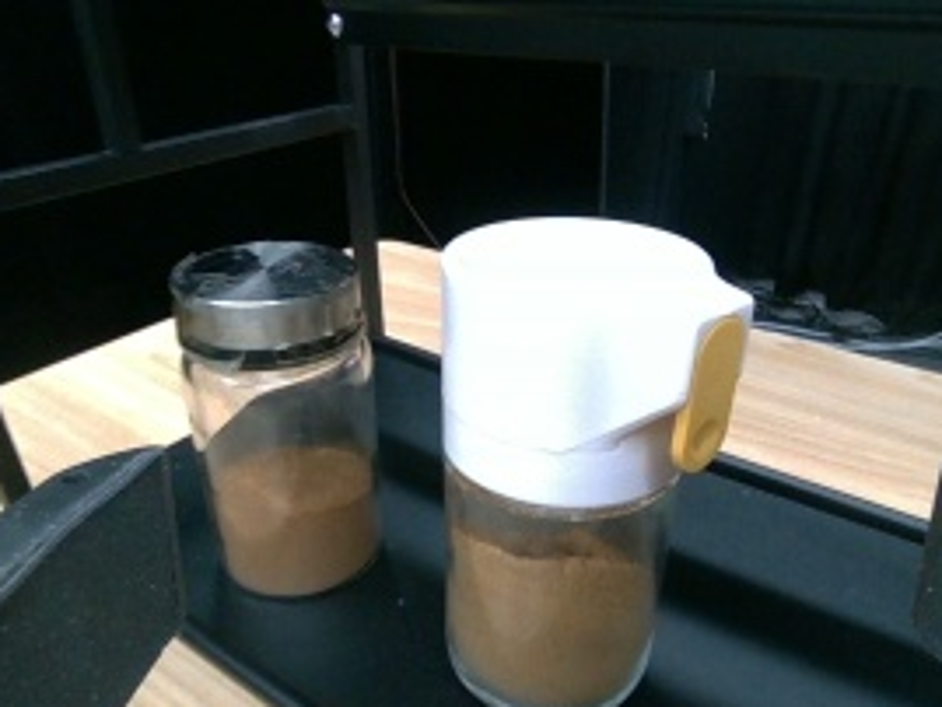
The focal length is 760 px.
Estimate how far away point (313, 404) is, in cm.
20.9
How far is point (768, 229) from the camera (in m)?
2.03
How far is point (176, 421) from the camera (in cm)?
34.2
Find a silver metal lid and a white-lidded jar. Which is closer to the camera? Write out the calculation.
Silver metal lid: pixel (260, 292), depth: about 20.2 cm
White-lidded jar: pixel (597, 323), depth: about 13.1 cm
Comparison: 13.1 < 20.2
Answer: white-lidded jar
